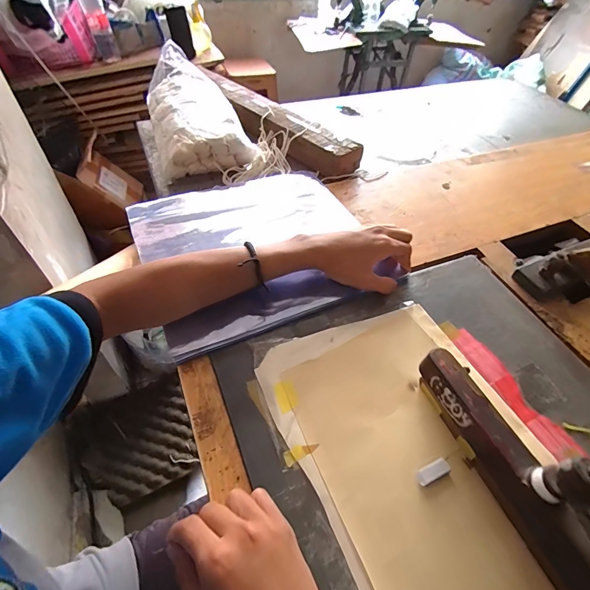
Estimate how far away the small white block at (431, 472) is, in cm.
30.8
